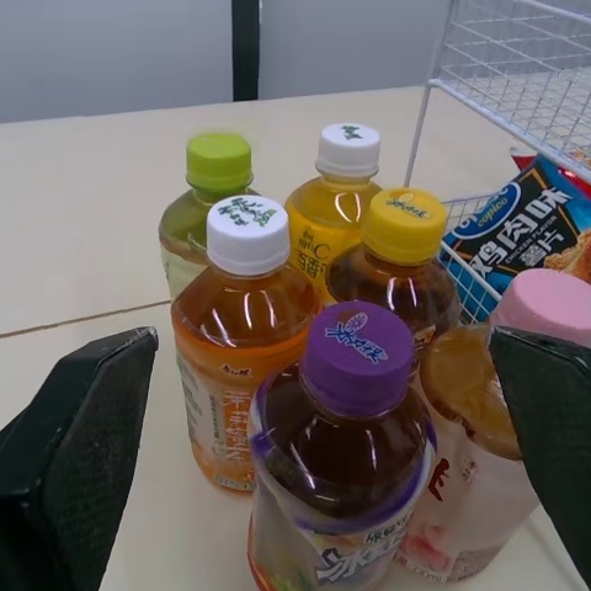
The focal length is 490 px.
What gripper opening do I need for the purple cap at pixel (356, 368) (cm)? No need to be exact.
I'd say 3 cm.

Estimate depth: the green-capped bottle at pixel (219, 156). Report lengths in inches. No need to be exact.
About 9 in from the camera.

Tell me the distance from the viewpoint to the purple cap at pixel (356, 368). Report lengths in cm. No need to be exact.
I'd estimate 13 cm.

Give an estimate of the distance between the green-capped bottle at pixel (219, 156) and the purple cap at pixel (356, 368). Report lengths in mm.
Roughly 133 mm.

